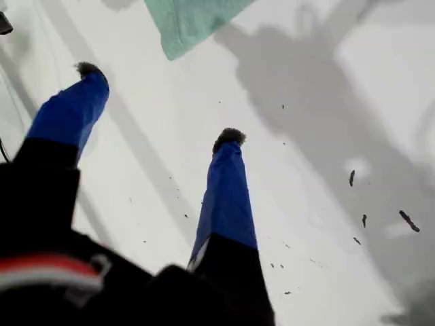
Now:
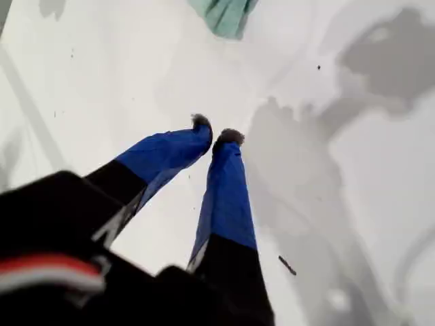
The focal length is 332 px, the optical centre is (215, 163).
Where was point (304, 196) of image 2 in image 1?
out of view
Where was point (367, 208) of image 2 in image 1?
out of view
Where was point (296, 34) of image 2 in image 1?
out of view
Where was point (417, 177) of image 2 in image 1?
out of view
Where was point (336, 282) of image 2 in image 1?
out of view
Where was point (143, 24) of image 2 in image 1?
out of view
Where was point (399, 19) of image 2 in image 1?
out of view
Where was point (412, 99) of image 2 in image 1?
out of view
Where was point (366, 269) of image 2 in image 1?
out of view
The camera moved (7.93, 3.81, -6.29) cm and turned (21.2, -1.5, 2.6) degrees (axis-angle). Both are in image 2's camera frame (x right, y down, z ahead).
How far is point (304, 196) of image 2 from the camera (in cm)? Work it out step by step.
In image 1: out of view, so can't triangulate
Depth ≈ 22.3 cm
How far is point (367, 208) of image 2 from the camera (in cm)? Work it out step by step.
In image 1: out of view, so can't triangulate
Depth ≈ 20.0 cm
